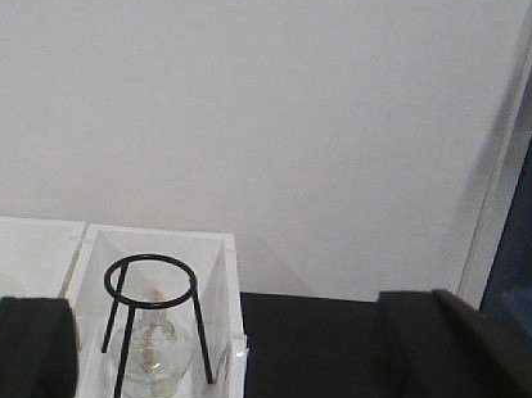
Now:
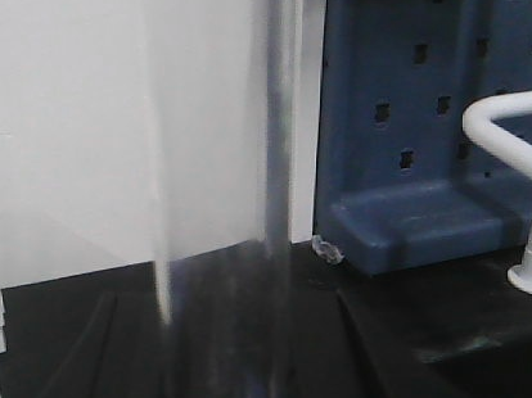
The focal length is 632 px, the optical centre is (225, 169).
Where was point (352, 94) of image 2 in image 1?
out of view
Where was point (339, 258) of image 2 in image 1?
hidden
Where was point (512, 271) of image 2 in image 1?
out of view
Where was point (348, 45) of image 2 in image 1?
out of view
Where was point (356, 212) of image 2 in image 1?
[524, 304]
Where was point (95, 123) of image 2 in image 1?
[321, 183]
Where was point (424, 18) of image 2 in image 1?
out of view
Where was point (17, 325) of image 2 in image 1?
hidden
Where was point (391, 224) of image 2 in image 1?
out of view
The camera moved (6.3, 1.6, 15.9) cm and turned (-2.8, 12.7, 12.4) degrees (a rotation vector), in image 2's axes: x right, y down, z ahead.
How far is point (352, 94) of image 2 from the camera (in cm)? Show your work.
In image 1: out of view, so can't triangulate
Depth by eye ≈ 60.3 cm
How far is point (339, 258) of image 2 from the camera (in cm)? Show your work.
In image 1: hidden, so can't triangulate
Depth by eye ≈ 63.1 cm
